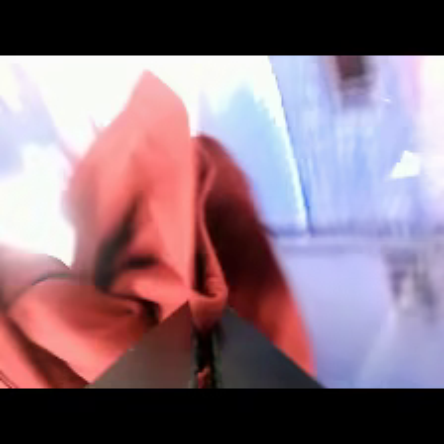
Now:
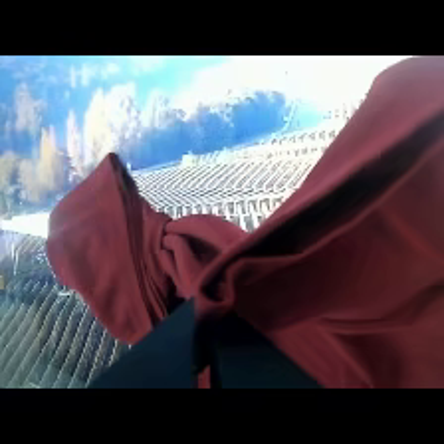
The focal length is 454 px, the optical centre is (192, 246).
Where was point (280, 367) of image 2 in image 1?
on the gripper
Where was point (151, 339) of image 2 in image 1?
on the gripper
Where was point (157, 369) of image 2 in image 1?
on the gripper
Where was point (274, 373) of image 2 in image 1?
on the gripper
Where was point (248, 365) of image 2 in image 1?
on the gripper
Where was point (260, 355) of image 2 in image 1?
on the gripper
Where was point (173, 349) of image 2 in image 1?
on the gripper
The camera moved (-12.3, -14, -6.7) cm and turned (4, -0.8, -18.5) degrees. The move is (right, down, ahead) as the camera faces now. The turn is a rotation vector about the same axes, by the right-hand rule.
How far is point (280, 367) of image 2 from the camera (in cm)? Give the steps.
In image 1: it moves with the camera, so can't triangulate
Depth by eye ≈ 10.7 cm
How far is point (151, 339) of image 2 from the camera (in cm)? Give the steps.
In image 1: it moves with the camera, so can't triangulate
Depth by eye ≈ 12.4 cm
